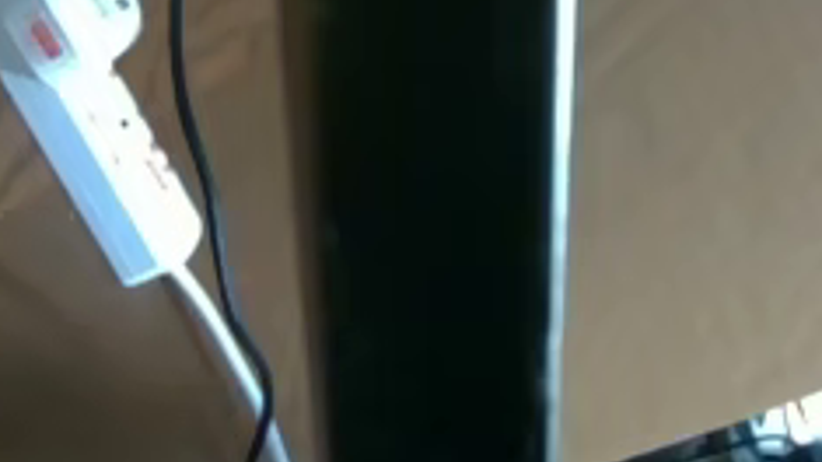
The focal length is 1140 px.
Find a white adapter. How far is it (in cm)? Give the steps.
Location: (50, 15)
Endpoints: (11, 101), (137, 25)
Span in pixels = sqrt((137 - 11)**2 + (101 - 25)**2) = 147 px
Physical span ~ 6.7 cm
Distance = focal length * physical span / span in pixels = 1140 * 6.7 / 147 = 52.0 cm
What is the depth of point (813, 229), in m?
0.923
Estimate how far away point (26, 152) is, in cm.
51.8
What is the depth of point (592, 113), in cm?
93.4
